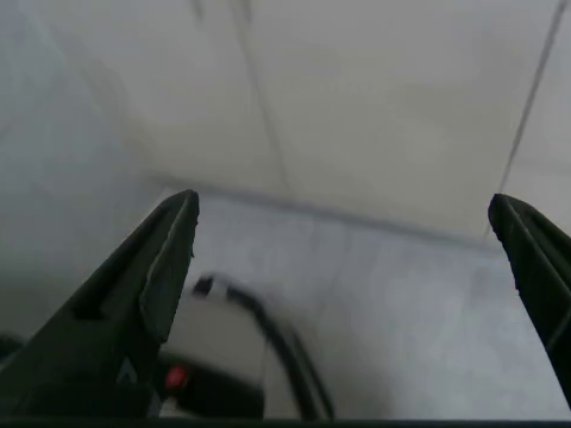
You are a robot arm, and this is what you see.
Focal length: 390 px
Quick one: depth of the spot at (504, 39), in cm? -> Looks like 38.2 cm.
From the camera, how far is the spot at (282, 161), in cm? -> Its depth is about 72.4 cm.
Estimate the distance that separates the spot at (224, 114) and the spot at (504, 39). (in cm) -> Approximately 44.5 cm.
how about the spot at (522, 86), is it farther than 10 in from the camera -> Yep.
